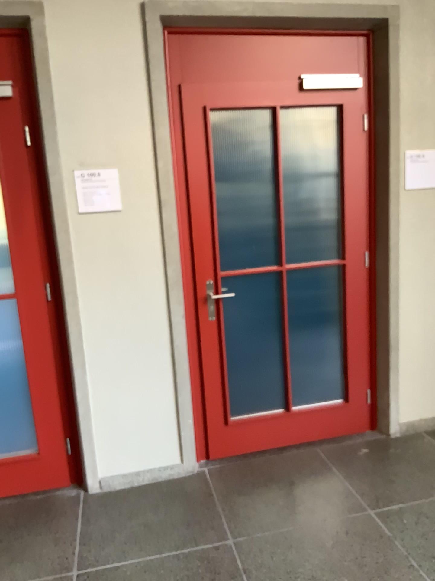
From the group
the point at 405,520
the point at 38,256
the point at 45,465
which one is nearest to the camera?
the point at 405,520

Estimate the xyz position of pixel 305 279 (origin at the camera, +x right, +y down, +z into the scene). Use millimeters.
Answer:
(548, -60, 3064)

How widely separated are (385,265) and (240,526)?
5.49 ft

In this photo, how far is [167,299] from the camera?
103 inches

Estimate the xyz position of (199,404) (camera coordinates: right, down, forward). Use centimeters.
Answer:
(-11, 67, 284)

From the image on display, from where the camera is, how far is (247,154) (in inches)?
105

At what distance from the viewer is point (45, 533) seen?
7.70 ft

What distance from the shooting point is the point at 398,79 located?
272 cm

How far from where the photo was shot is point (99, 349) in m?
2.59

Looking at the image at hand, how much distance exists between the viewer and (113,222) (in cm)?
250

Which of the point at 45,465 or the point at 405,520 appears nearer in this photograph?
the point at 405,520

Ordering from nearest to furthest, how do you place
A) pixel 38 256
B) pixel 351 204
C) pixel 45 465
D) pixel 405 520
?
pixel 405 520, pixel 38 256, pixel 45 465, pixel 351 204

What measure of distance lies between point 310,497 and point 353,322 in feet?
3.40

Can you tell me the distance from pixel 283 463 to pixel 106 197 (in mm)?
1772

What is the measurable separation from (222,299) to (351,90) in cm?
136

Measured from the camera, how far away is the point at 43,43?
2.27 m

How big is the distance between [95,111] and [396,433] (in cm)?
255

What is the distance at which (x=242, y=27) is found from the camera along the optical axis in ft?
8.27

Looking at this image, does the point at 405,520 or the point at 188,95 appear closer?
the point at 405,520

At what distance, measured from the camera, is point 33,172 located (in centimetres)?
247

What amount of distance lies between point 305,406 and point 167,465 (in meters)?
0.91

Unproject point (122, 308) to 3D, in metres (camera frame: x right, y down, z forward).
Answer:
(-0.51, 0.10, 2.58)

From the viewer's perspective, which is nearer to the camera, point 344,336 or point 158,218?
point 158,218
